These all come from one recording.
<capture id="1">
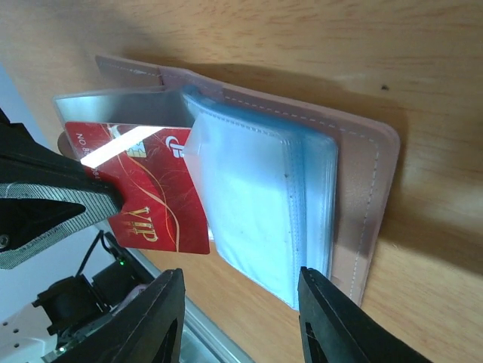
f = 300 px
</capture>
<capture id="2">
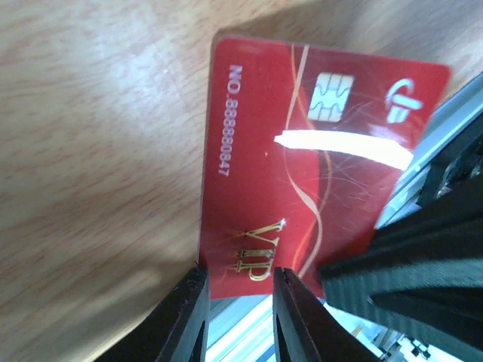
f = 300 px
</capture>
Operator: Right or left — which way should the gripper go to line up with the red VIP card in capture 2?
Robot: Right.
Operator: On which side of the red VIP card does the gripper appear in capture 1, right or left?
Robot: Right.
